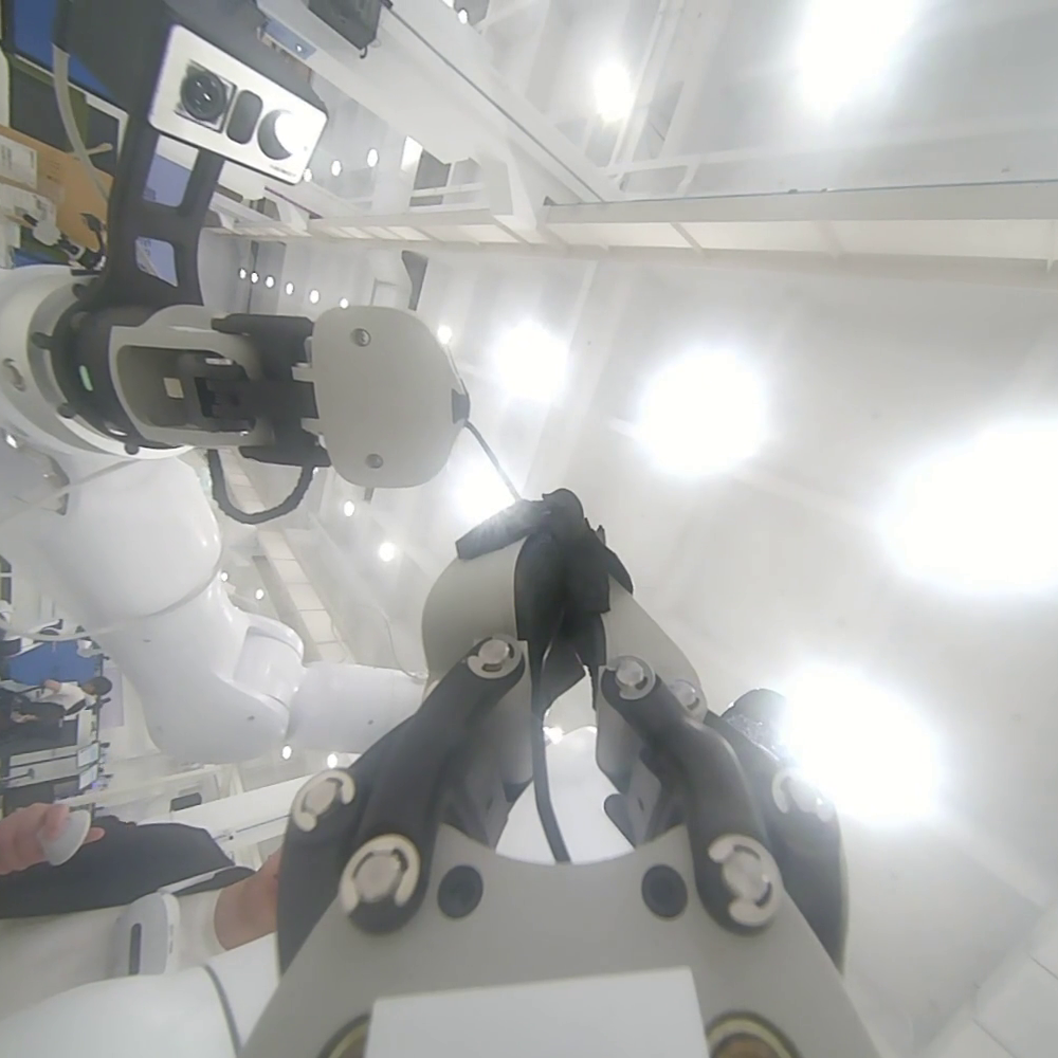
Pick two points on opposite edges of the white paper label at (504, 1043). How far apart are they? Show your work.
Actual size ≈ 3.5 cm
Edges: (368, 1043), (705, 1043)
Size in pixels = 705 - 368 = 337 px
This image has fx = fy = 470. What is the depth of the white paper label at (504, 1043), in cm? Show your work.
Depth = focal length * actual size / size in pixels = 470 * 3.5 / 337 = 4.9 cm
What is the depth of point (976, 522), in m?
3.67
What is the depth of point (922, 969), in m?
4.11
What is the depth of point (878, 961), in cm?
424.4
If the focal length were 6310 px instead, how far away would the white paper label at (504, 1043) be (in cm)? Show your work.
Depth = focal length * actual size / size in pixels = 6310 * 3.5 / 337 = 65.5 cm
